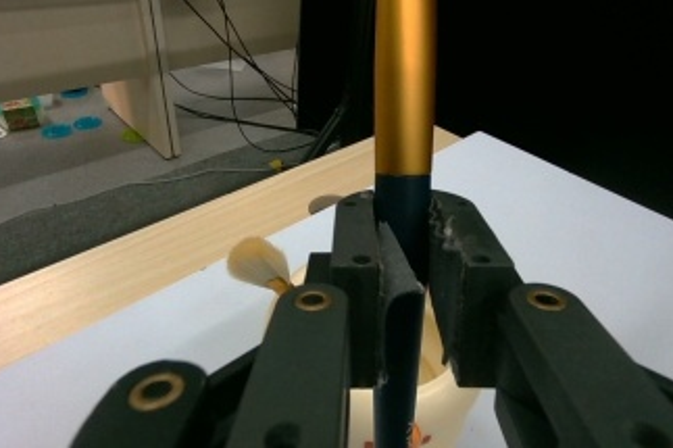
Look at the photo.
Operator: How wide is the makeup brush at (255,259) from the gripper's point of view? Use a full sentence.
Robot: A grasp on the makeup brush at (255,259) requires a jaw opening of about 25 millimetres.
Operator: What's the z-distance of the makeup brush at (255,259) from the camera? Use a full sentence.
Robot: Looking through the camera, the makeup brush at (255,259) is about 180 millimetres away.
